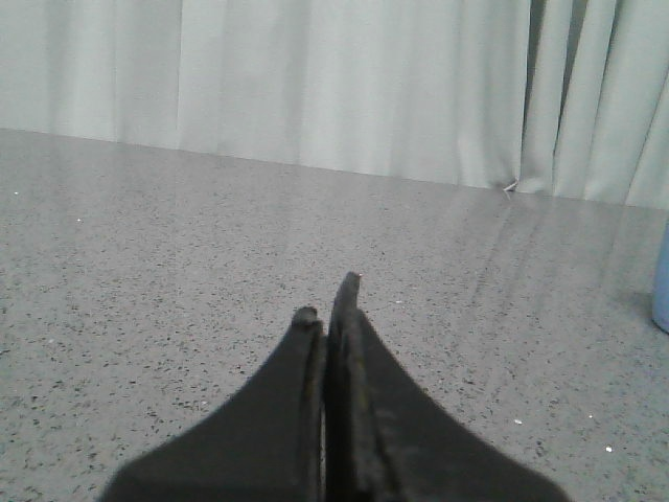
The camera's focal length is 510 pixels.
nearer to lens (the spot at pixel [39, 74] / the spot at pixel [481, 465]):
The spot at pixel [481, 465].
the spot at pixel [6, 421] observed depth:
223 millimeters.
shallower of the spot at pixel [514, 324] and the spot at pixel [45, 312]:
The spot at pixel [45, 312].
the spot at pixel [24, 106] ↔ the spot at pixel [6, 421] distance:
656 millimeters.
